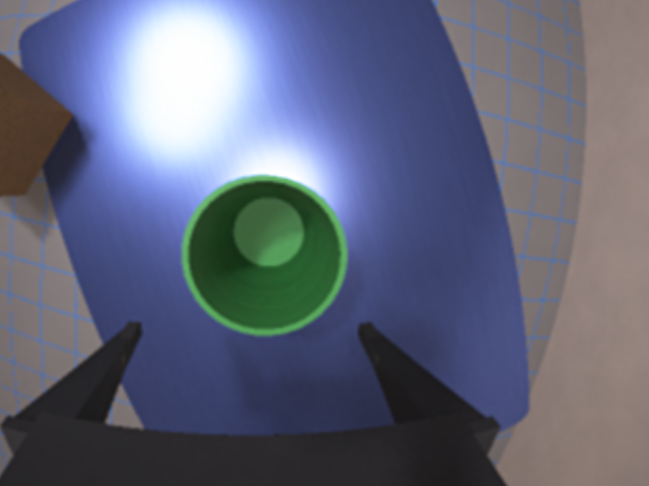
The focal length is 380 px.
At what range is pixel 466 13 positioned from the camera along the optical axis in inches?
9.80

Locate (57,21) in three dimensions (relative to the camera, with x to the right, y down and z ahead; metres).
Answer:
(-0.206, -0.171, 0.209)

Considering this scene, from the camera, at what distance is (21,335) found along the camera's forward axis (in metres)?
0.247

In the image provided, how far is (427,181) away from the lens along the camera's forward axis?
26.4cm

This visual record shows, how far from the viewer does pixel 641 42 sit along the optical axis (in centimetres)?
39.0

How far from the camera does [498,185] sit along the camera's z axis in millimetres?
272

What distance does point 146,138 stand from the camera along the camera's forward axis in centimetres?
23.6

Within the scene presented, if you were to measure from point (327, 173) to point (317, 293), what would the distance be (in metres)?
0.099

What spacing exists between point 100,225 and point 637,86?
702 mm

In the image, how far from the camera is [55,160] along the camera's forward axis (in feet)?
0.750

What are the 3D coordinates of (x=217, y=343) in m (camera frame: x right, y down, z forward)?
(-0.075, 0.075, 0.265)

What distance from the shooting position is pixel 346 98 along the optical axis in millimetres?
248

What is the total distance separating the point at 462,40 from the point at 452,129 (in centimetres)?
7.2
